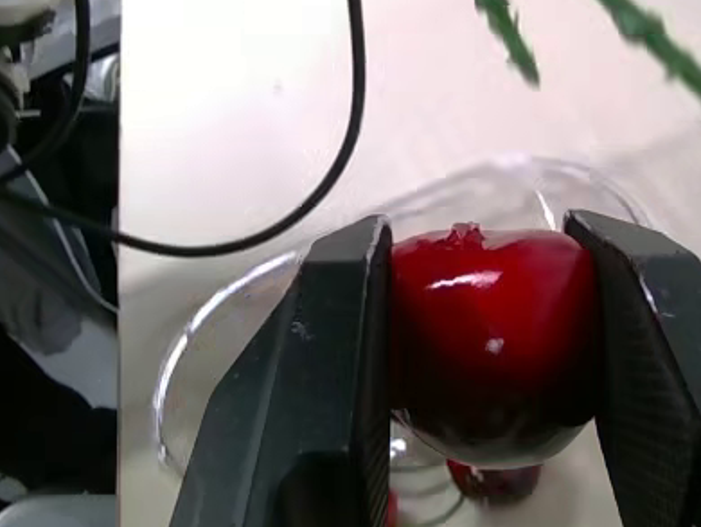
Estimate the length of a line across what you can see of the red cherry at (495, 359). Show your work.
Real size ≈ 2.8 cm
Edges: (495, 232), (495, 466)
Size in pixels = 466 - 232 = 234 px
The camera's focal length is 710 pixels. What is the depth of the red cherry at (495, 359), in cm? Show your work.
Distance from the camera = focal length * real size / size in pixels = 710 * 2.8 / 234 = 8.5 cm
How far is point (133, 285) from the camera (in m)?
0.339
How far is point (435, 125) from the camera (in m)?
0.347
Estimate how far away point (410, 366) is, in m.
0.083
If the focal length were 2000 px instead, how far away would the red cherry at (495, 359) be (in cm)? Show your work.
Distance from the camera = focal length * real size / size in pixels = 2000 * 2.8 / 234 = 23.9 cm
